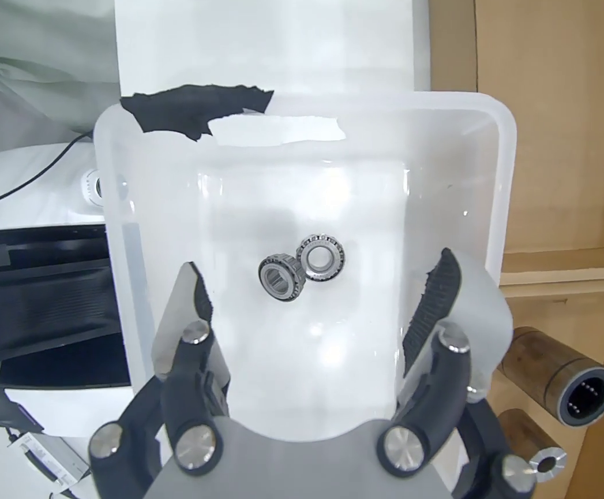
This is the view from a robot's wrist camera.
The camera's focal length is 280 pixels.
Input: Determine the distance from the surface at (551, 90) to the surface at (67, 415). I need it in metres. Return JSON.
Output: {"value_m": 0.861}
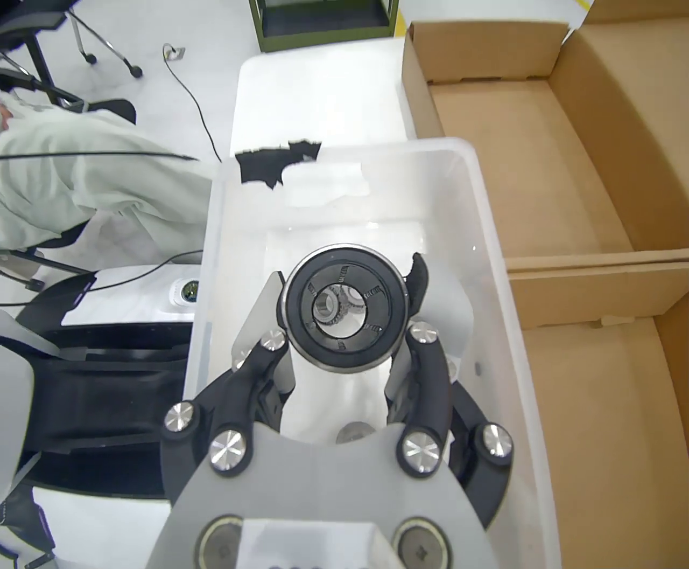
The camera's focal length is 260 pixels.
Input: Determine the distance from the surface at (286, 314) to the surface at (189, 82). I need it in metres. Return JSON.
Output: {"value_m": 1.757}
